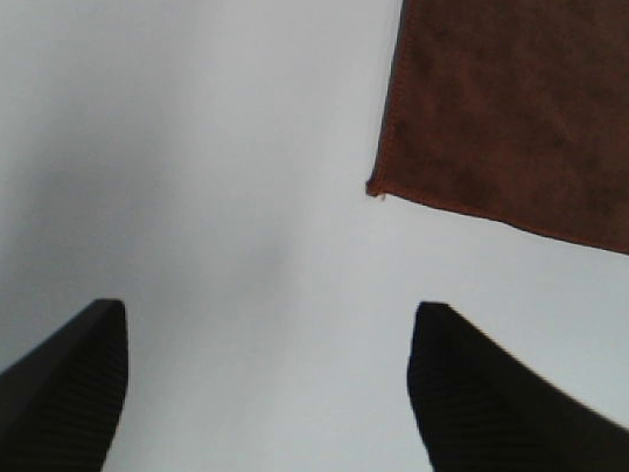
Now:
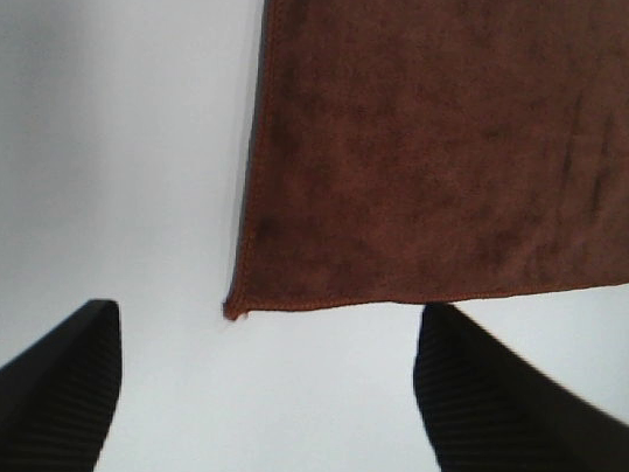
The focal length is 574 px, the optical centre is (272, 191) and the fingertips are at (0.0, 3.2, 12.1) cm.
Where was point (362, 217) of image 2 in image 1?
[482, 137]
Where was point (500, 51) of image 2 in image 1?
[600, 26]
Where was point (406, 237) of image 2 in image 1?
[520, 166]
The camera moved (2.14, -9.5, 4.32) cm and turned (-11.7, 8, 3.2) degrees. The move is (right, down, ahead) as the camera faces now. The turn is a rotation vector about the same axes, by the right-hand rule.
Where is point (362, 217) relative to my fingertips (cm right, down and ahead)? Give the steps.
In image 1: (482, 137)
Lens distortion: small
Corrected for the turn = (482, 137) rotated by (11.7, -8, -3.2) degrees = (395, 10)
Shift in y = 10 - 217 = -207 px
Pixels from centre = 10 - 191 = -181 px
Depth = (focal length * move down - pixels from centre * move ahead) / shift = (574 * (-9.5) - (-181) * 4.32) / (-207) = (-5453 - (-781.92)) / (-207) = -4671.08 / (-207) = 22.6 cm
Right of the camera = (x - centre x) * depth / focal length = (362 - 272) * 22.6 / 574 = 3.5 cm
Down from the camera = (y - centre y) * depth / focal length = (217 - 191) * 22.6 / 574 = 1.0 cm
Offset = (right, down, depth) - fingertips = (3.5, 1.0, 22.6) - (0.0, 3.2, 12.1) = (3.5, -2.2, 10.5) cm
If I closed now, would that point be between the fingertips? no
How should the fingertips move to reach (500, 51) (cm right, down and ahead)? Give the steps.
In image 1: (600, 26)
Lens distortion: small
Corrected for the turn = (600, 26) rotated by (11.7, -8, -3.2) degrees = (510, -111)
Shift in y = -111 - 51 = -162 px
Pixels from centre = -111 - 191 = -302 px
Depth = (focal length * move down - pixels from centre * move ahead) / shift = (574 * (-9.5) - (-302) * 4.32) / (-162) = (-5453 - (-1304.64)) / (-162) = -4148.36 / (-162) = 25.6 cm
Right of the camera = (x - centre x) * depth / focal length = (500 - 272) * 25.6 / 574 = 10.2 cm
Down from the camera = (y - centre y) * depth / focal length = (51 - 191) * 25.6 / 574 = -6.2 cm
Offset = (right, down, depth) - fingertips = (10.2, -6.2, 25.6) - (0.0, 3.2, 12.1) = (10.2, -9.4, 13.5) cm
If I closed now, would that point be between the fingertips? no
